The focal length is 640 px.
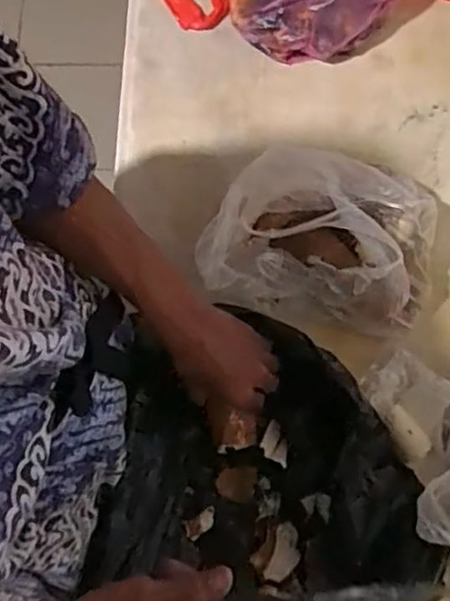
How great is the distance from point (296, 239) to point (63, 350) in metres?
0.35

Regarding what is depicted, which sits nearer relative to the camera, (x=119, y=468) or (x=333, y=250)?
(x=119, y=468)

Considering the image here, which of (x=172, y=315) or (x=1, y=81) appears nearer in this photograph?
(x=1, y=81)

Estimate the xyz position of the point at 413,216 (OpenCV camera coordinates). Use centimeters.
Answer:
(19.4, -8.6, 63.9)

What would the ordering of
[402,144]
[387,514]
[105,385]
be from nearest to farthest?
1. [105,385]
2. [387,514]
3. [402,144]

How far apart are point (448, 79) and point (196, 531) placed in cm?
60.7

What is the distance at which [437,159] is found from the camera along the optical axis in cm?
75.6

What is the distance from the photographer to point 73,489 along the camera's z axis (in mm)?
510

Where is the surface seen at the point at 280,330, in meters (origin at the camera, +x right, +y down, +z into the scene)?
(0.057, 0.030, 0.655)

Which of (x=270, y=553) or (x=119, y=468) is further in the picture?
(x=270, y=553)

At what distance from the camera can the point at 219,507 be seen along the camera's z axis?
639 millimetres

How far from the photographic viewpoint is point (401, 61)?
787 mm

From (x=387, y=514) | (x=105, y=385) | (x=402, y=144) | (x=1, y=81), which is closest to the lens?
(x=1, y=81)

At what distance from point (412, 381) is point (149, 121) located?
43.5 centimetres

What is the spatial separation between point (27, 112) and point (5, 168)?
5.0cm

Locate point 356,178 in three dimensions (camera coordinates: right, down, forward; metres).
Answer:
(0.135, -0.126, 0.641)

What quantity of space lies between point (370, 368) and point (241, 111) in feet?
1.15

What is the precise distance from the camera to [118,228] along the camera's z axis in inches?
20.75

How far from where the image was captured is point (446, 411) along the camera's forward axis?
0.67 meters

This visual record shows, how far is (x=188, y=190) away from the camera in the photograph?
0.73m

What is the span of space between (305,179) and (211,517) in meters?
0.34

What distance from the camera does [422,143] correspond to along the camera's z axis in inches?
30.06

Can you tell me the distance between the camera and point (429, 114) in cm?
76.8
